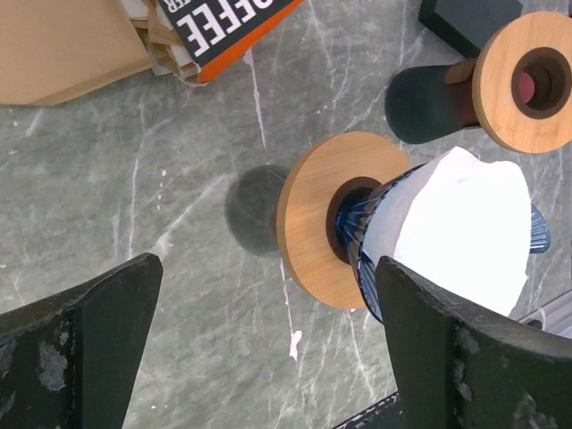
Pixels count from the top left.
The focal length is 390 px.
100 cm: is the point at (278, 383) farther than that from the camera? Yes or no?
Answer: No
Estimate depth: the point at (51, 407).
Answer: 7.9 cm
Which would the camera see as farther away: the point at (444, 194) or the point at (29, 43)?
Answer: The point at (29, 43)
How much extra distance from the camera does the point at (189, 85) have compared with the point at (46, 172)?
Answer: 4.6 cm
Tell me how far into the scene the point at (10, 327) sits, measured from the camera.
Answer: 7.6 cm
